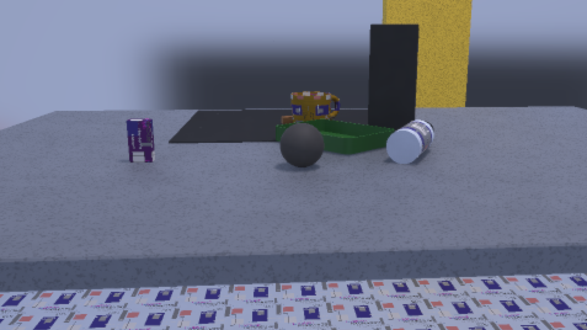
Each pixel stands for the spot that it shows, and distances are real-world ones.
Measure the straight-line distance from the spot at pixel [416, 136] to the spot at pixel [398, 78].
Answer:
18.7 centimetres
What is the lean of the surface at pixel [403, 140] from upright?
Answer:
0°
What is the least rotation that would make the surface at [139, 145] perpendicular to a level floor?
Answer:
0°
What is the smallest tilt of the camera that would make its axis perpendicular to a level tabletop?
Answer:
77°
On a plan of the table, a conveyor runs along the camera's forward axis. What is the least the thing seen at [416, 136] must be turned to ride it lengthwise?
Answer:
24°
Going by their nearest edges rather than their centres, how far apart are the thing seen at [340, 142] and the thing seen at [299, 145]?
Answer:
6.1 centimetres
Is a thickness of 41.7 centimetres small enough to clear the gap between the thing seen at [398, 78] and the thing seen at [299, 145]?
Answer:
No
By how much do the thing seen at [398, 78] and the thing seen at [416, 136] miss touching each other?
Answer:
3.3 centimetres
